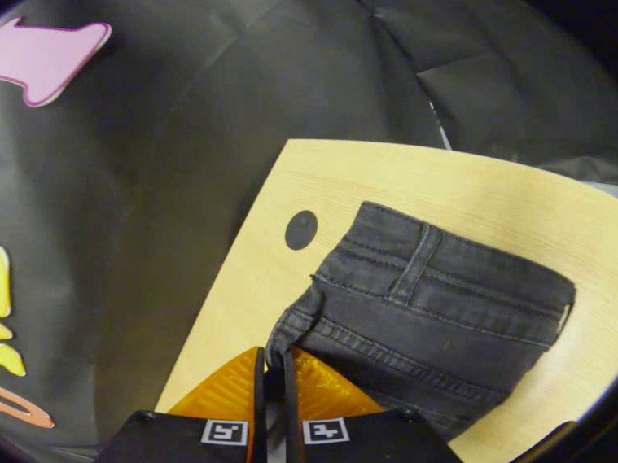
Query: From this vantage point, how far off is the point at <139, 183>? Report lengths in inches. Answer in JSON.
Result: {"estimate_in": 10.0}
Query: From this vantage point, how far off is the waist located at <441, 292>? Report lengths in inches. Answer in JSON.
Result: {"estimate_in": 5.0}
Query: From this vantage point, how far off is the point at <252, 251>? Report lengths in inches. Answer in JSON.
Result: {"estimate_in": 13.8}
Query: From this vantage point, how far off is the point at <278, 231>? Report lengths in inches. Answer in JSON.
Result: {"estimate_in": 12.9}
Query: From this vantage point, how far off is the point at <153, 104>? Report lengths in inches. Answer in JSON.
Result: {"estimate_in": 9.1}
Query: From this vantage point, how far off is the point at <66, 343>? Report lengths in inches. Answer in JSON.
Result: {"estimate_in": 8.4}
